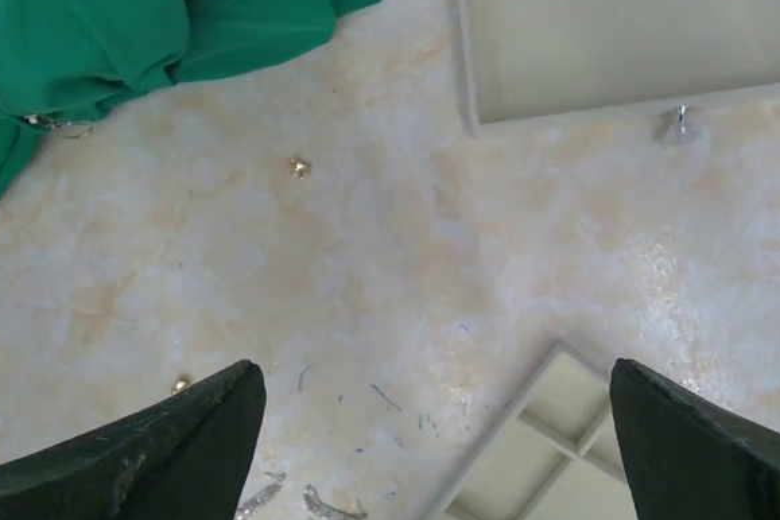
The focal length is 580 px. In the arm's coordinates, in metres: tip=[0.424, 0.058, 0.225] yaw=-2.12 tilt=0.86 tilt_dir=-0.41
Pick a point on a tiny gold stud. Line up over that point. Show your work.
Tiny gold stud: at (298, 166)
Going straight down, the gripper lands at: (493, 319)
Error right in the image ≈ -0.120 m
Error up in the image ≈ 0.093 m
Image right, in the arm's axes = (cos(yaw), sin(yaw)) = (cos(-2.12), sin(-2.12)) = (-0.522, -0.853)
Image up, in the arm's axes = (-sin(yaw), cos(yaw)) = (0.853, -0.522)
Move = error right × image right + error up × image up = -0.120 × (-0.522, -0.853) + 0.093 × (0.853, -0.522) = (0.142, 0.054) m
Goal = tip + move = (0.424, 0.058) + (0.142, 0.054) = (0.566, 0.112) m
Distance to move = √(0.142² + 0.054²) = 0.152 m
Lined up to begin with (within 0.02 m)? 0.152 ≥ 0.02, so no
